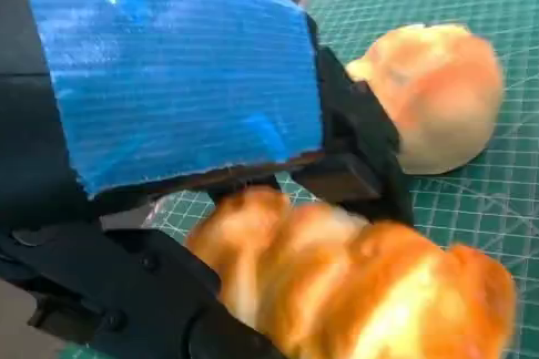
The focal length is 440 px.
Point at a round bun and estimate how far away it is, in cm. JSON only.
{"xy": [429, 95], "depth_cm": 17.8}
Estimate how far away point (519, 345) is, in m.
0.146
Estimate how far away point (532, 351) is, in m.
0.144
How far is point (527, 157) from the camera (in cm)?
19.6
